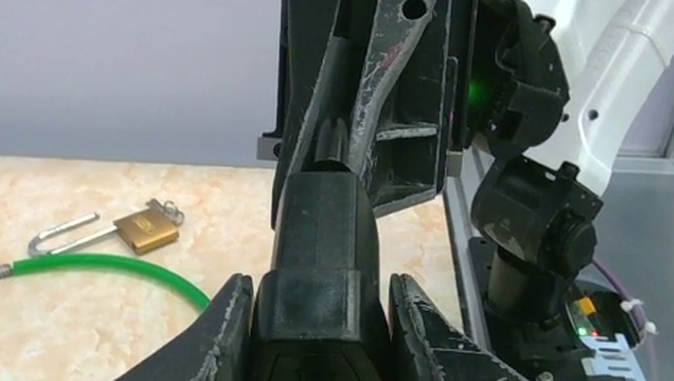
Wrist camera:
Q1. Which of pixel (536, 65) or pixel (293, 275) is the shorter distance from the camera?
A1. pixel (293, 275)

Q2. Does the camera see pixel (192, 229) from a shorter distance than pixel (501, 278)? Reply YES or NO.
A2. NO.

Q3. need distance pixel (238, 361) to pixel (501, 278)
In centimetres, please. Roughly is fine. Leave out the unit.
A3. 43

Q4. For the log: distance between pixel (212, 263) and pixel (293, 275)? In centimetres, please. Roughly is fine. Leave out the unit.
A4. 49

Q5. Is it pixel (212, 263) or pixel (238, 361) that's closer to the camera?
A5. pixel (238, 361)

